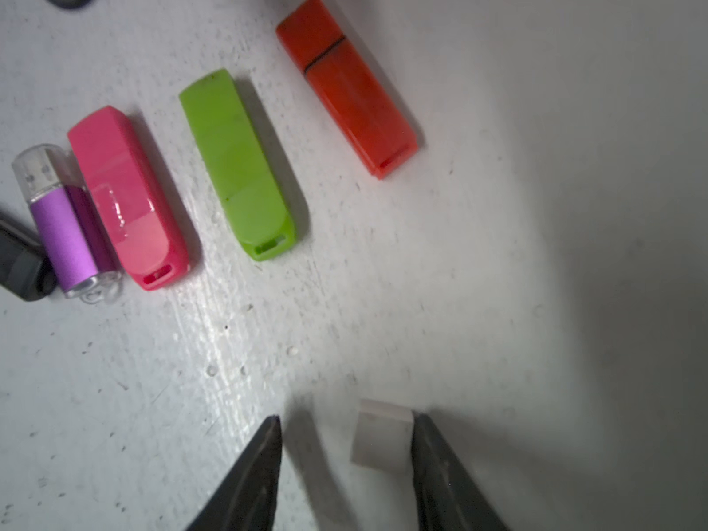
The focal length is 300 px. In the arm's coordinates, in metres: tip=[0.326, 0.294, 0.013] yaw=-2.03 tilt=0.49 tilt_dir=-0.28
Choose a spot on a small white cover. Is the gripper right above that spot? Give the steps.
Small white cover: at (382, 437)
Spot straight below the gripper: (347, 427)
Offset right in the picture ≈ 0.012 m
Offset up in the picture ≈ -0.001 m
Picture right, in the arm's axes = (cos(yaw), sin(yaw)) = (cos(-2.03), sin(-2.03)) = (-0.443, -0.896)
Picture up, in the arm's axes = (-sin(yaw), cos(yaw)) = (0.896, -0.443)
Move = offset right × picture right + offset up × picture up = 0.012 × (-0.443, -0.896) + (-0.001) × (0.896, -0.443) = (-0.006, -0.010) m
Target = tip + move = (0.326, 0.294) + (-0.006, -0.010) = (0.320, 0.284) m
Length of the move = √((-0.006)² + (-0.010)²) = 0.012 m
Lined up (within 0.02 m)? 0.012 < 0.02, so yes
